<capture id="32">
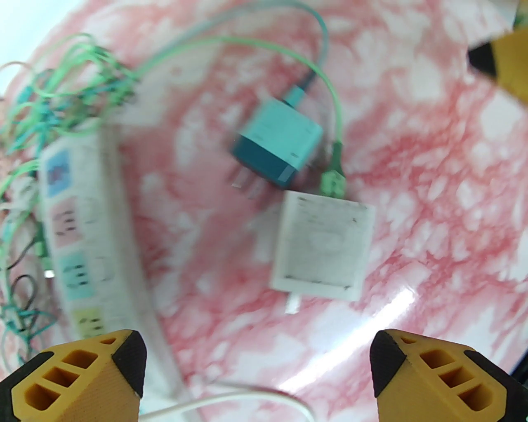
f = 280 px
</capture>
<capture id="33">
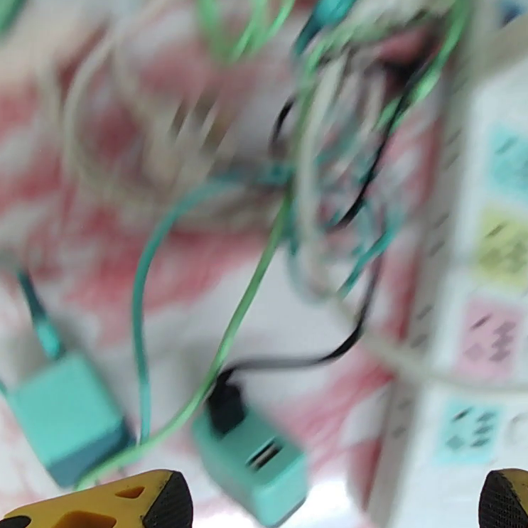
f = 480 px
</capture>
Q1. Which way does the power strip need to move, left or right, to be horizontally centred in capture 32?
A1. right

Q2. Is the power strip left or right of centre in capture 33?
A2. right

